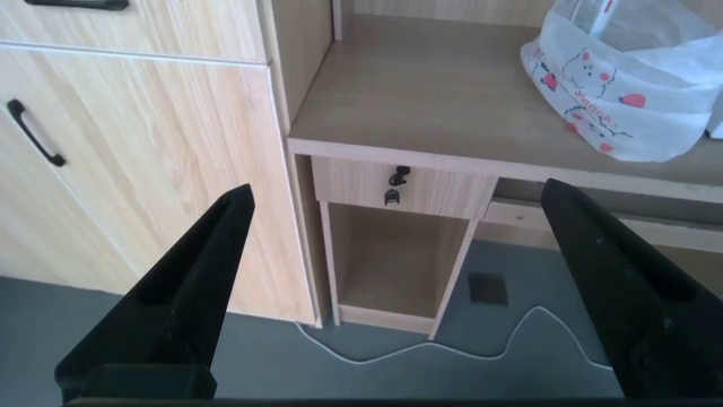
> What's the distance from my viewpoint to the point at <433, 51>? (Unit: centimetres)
69 cm
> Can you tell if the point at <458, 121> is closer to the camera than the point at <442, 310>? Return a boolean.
True
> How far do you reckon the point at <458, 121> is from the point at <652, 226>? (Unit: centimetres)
35 cm
